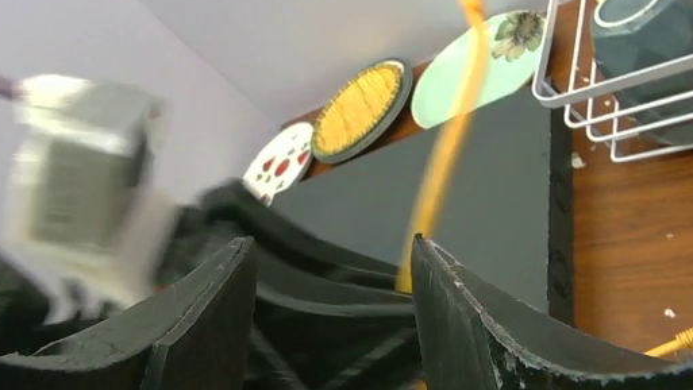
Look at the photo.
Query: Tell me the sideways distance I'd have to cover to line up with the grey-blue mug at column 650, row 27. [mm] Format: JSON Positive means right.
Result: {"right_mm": 207}
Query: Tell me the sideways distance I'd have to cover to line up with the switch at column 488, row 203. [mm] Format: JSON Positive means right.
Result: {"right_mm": 136}
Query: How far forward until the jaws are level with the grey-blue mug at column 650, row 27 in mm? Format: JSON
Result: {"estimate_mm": 218}
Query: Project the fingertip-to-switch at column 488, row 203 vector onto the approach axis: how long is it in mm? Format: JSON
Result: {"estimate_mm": 209}
